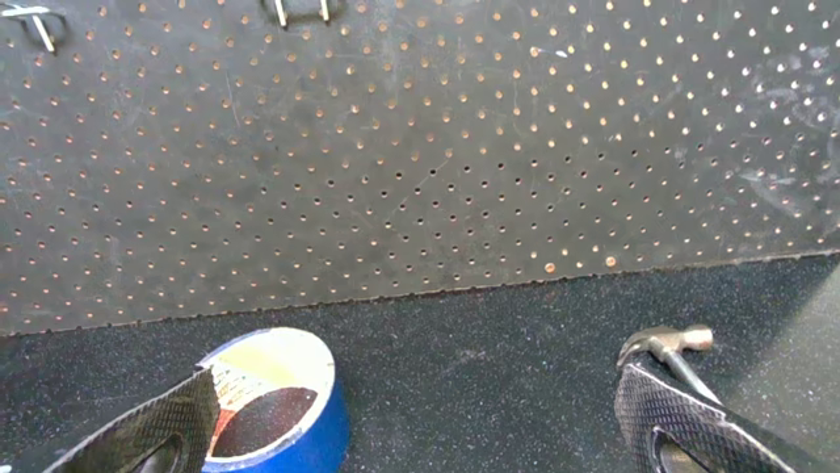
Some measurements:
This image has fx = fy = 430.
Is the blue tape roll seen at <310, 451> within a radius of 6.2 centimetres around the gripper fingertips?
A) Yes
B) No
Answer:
B
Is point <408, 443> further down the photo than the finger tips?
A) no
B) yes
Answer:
B
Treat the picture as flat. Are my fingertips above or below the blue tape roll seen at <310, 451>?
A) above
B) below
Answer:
A
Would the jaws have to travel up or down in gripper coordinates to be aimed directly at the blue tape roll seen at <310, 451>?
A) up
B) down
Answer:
B
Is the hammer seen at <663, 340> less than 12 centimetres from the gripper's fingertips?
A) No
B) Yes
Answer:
A
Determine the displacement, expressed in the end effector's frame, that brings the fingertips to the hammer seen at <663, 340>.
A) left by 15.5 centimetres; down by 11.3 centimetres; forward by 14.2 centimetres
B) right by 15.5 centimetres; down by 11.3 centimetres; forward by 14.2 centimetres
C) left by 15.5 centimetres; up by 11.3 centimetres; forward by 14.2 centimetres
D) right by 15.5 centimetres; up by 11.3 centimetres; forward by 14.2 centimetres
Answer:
B
